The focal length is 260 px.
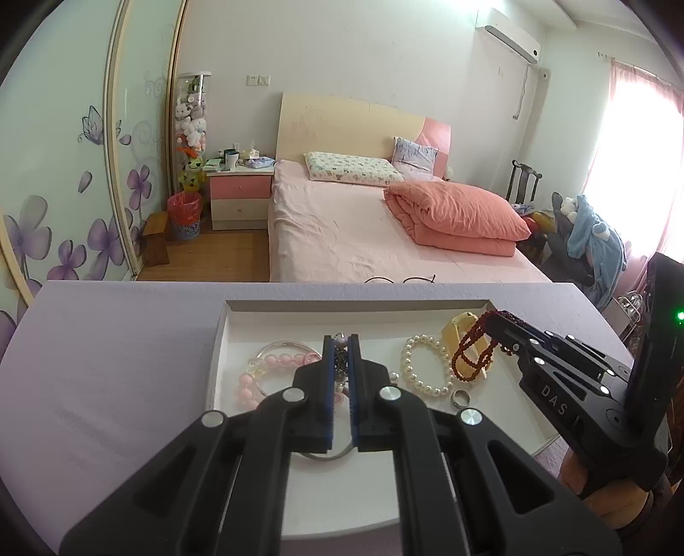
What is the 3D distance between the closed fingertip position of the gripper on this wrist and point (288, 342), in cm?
12.9

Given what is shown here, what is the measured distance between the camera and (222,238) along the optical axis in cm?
169.5

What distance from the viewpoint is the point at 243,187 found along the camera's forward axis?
1.627 meters

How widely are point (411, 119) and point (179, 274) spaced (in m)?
2.072

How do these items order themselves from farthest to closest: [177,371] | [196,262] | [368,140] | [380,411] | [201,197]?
[368,140] → [201,197] → [196,262] → [177,371] → [380,411]

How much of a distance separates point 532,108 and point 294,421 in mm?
3506

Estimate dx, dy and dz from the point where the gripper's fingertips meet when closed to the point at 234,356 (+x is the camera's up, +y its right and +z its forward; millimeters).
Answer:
(-37, -99, 93)

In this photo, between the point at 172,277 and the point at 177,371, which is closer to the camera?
the point at 177,371

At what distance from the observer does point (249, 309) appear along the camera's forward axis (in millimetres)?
248

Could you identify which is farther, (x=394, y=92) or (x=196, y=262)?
(x=394, y=92)

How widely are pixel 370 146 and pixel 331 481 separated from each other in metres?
2.150

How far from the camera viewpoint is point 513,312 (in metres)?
0.361

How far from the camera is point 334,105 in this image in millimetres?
1670

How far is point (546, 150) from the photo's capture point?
1.905m

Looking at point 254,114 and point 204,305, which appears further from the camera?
point 254,114

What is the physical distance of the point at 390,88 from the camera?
5.554 feet

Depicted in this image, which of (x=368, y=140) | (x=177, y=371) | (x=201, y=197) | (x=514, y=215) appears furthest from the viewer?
(x=368, y=140)

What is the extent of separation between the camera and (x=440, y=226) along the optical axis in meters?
1.060

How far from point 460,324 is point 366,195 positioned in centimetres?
136.2

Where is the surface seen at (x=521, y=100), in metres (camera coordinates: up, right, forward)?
(1.964, 1.979, 1.853)

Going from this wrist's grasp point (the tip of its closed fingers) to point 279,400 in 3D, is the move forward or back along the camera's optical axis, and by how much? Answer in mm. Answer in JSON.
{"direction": "back", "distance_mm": 55}

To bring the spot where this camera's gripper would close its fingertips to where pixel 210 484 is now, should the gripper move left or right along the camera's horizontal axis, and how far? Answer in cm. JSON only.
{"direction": "left", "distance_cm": 3.2}

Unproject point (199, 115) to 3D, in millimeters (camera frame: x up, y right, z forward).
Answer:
(1129, -975, 1354)

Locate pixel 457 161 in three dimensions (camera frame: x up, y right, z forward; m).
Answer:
(1.163, 1.143, 2.219)

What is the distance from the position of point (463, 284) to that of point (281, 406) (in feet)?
1.284

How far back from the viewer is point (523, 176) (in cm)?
195.9

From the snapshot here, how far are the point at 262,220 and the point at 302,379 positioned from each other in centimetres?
185.4
